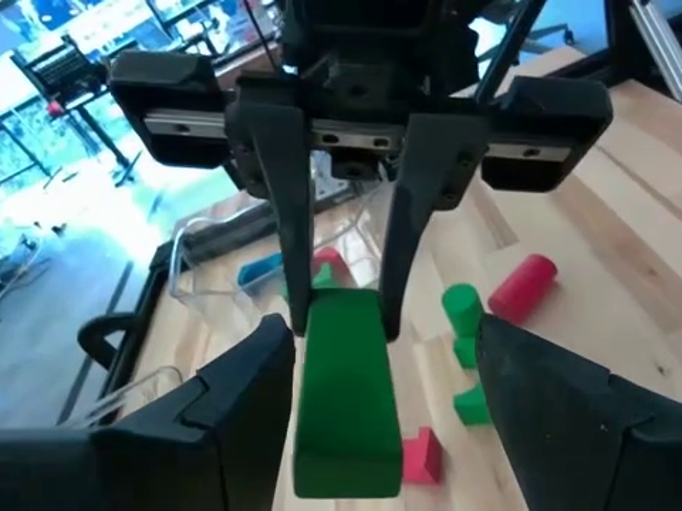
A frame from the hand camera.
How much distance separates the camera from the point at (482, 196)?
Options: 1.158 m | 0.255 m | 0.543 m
0.543 m
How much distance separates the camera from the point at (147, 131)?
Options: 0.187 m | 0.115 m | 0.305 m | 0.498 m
0.187 m
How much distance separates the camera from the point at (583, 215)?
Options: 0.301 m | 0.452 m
0.452 m
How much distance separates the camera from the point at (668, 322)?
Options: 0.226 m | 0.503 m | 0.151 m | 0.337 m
0.337 m
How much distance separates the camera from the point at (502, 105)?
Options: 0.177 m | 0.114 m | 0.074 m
0.177 m
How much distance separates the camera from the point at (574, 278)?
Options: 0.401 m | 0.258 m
0.401 m
